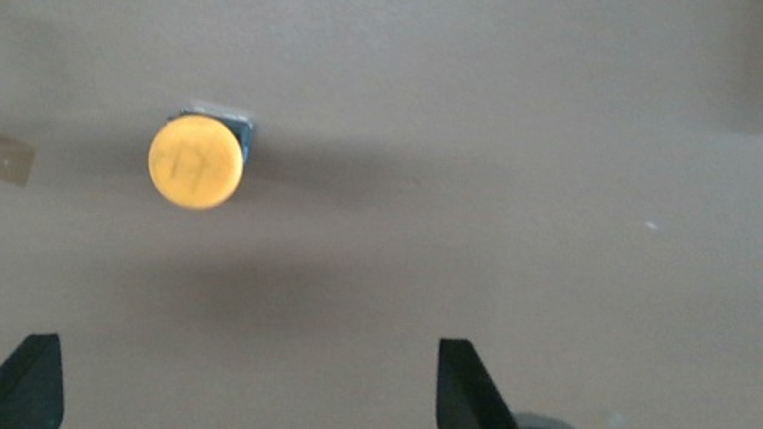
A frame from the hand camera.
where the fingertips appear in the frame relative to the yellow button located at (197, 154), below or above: Below.
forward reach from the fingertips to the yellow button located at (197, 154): 4 inches.
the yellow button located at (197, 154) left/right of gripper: Left.
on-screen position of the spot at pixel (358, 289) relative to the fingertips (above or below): Above.
